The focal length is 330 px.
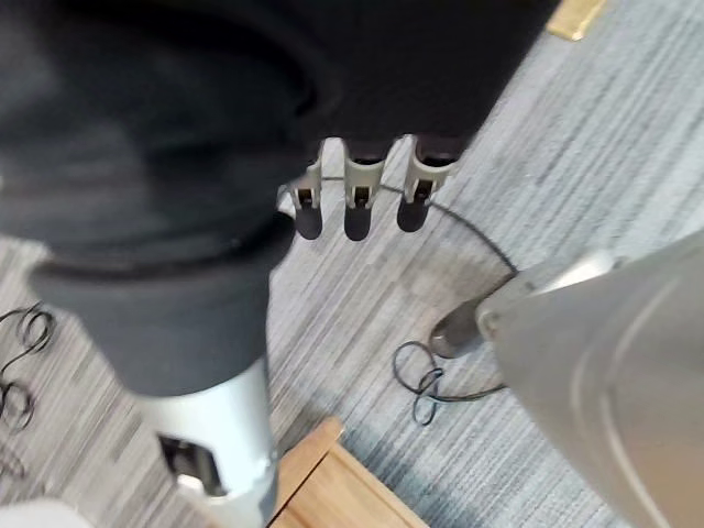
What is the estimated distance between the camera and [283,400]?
609 mm

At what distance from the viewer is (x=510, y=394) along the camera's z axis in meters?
0.51

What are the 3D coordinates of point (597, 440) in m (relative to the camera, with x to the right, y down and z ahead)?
(0.142, 0.092, 0.184)

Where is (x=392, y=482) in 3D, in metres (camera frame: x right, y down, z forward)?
(0.081, 0.338, 0.542)

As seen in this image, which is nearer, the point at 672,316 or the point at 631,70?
the point at 672,316

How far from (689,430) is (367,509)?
1.179 ft

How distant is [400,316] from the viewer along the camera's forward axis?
0.56m

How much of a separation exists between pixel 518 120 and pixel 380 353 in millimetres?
447

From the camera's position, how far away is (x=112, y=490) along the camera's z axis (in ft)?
2.30

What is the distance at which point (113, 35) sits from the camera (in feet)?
0.12

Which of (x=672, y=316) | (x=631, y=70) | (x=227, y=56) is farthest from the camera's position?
(x=631, y=70)

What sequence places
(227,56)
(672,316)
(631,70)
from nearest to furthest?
(227,56), (672,316), (631,70)

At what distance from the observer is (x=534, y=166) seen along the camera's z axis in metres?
0.53

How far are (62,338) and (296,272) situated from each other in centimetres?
61.4

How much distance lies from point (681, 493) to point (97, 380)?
92.8 cm

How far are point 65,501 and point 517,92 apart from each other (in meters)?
1.18

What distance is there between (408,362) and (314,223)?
429 mm

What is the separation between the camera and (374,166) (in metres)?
0.15

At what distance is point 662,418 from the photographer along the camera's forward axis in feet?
0.48

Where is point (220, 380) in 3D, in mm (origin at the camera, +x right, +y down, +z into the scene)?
(-22, 19, 60)

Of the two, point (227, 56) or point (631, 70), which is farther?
point (631, 70)

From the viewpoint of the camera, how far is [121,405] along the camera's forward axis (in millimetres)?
713
